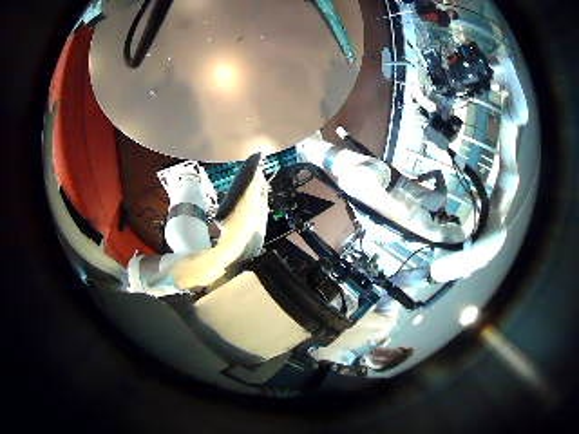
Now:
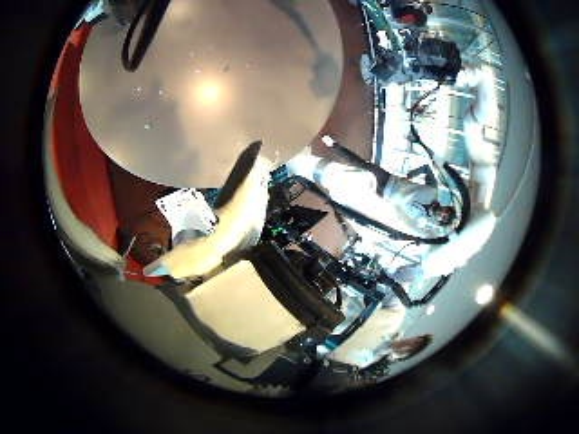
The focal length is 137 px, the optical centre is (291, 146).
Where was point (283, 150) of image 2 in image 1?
[294, 135]
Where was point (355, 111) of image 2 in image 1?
[371, 103]
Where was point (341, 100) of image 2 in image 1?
[358, 90]
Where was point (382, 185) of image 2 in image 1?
[392, 184]
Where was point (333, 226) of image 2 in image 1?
[338, 216]
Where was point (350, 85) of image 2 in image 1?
[368, 77]
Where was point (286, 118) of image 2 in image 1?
[300, 97]
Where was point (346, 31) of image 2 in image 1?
[368, 22]
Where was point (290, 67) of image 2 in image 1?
[307, 44]
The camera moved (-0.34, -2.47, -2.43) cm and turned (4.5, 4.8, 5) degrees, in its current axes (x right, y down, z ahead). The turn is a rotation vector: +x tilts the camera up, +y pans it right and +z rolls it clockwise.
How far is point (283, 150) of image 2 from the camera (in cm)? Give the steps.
Match in image 1: (294, 135)
Lens distortion: small
Without the rotation = (294, 135) rotated by (-4.5, -4.8, -5) degrees = (282, 146)
Shift in y = 146 - 150 = -4 px, too small to triangulate
Depth ≈ 42.1 cm
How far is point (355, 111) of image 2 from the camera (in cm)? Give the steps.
Match in image 1: (371, 103)
Lens distortion: too large to triangulate
Depth ≈ 213.4 cm
